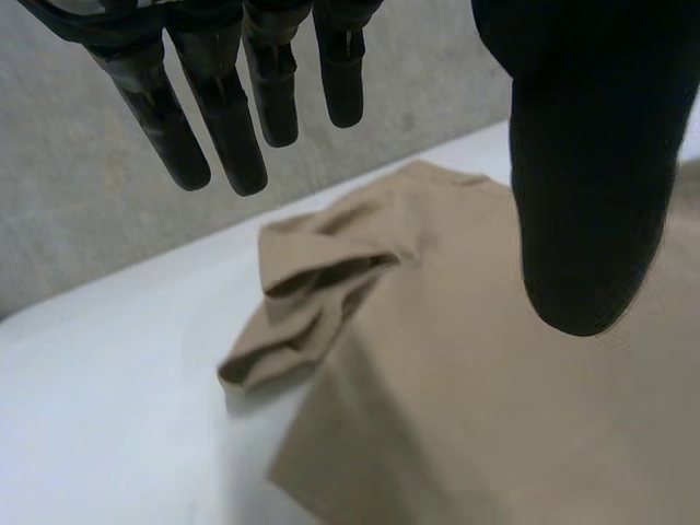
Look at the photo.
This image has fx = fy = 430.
Q1. For this image, determine the depth of the surface at x=396, y=36.
A1. 759 mm

Q2. The surface at x=306, y=342 is how far from the camera?
A2. 329 mm

Q3. How distant is the surface at x=188, y=89 from the surface at x=306, y=342?
A3. 529 mm

Q4. Find the distance between the surface at x=188, y=89 and the camera.
A4. 672 mm

Q5. The surface at x=74, y=47 — depth?
A5. 607 mm

